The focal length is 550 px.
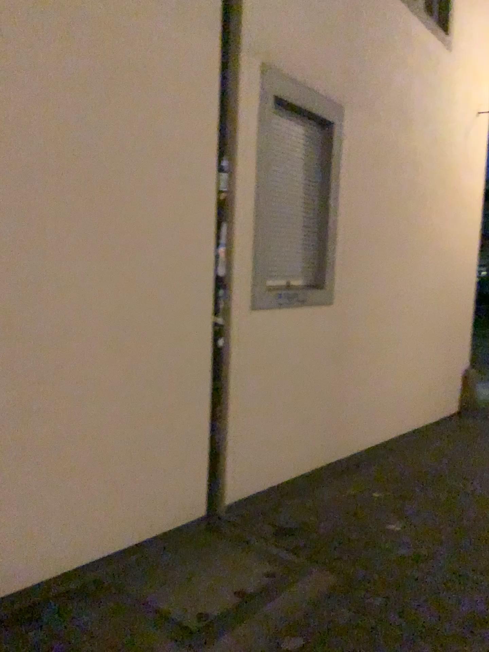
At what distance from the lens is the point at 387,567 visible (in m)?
3.02

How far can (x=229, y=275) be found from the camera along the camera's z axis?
3.40 metres

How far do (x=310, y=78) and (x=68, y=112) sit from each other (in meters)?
2.17

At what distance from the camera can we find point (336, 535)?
340 cm

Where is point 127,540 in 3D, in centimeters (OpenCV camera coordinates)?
(-62, 119, 293)

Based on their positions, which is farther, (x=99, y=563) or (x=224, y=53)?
(x=224, y=53)

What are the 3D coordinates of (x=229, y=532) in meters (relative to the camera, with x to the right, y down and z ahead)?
(-0.09, 1.30, 3.33)

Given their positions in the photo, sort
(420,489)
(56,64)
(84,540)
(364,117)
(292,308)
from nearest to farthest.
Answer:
1. (56,64)
2. (84,540)
3. (292,308)
4. (420,489)
5. (364,117)

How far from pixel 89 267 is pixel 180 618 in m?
1.64

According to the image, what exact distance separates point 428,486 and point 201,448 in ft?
7.08

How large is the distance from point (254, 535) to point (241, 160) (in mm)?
2311

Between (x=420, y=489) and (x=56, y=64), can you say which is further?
(x=420, y=489)

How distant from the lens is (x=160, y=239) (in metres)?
2.91

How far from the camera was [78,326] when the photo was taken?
2.54m

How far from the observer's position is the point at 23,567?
2.43 m

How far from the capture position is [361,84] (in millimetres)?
4660

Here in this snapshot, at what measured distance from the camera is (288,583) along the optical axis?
280 cm

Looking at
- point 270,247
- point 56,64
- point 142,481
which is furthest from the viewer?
point 270,247

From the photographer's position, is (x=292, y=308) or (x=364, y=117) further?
(x=364, y=117)

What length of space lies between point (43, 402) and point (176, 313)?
36.2 inches

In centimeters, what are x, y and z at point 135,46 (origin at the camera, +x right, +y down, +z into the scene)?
(-53, -132, 265)

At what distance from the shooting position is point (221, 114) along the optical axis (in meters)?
3.24

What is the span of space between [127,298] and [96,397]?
514mm
